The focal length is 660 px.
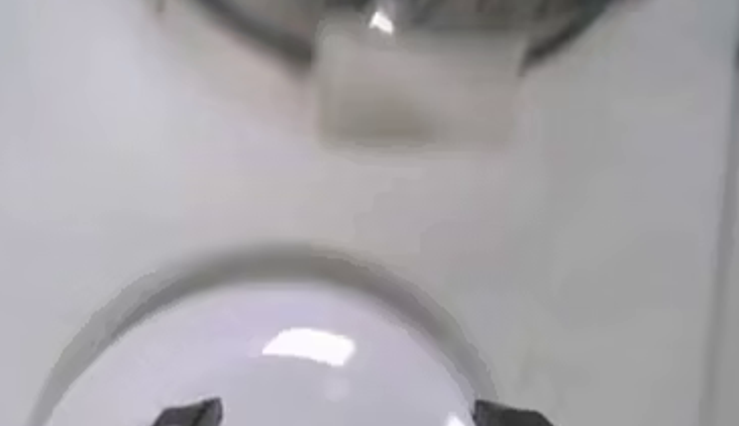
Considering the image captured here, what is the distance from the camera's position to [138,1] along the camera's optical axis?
0.43 meters

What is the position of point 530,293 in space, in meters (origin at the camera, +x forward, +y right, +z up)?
(0.477, 0.113, -0.058)

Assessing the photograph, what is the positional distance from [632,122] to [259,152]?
27.7 cm

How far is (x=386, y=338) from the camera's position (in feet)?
1.40

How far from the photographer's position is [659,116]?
514 millimetres

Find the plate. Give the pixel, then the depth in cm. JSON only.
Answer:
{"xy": [271, 320], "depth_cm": 41.4}

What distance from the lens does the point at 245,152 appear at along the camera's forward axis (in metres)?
0.44

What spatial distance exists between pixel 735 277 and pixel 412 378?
0.885 feet

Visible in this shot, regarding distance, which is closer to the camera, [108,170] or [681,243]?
[108,170]

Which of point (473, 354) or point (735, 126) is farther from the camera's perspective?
point (735, 126)

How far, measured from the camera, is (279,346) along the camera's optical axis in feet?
1.38

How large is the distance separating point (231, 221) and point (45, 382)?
0.512 feet

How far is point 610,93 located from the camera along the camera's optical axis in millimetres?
506

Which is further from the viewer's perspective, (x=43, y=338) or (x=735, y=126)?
(x=735, y=126)

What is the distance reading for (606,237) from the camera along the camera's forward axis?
0.49 m

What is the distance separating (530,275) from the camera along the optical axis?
0.48 m

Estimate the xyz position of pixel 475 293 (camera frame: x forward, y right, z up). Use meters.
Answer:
(0.467, 0.073, -0.057)

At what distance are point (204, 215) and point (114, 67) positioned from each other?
0.11m
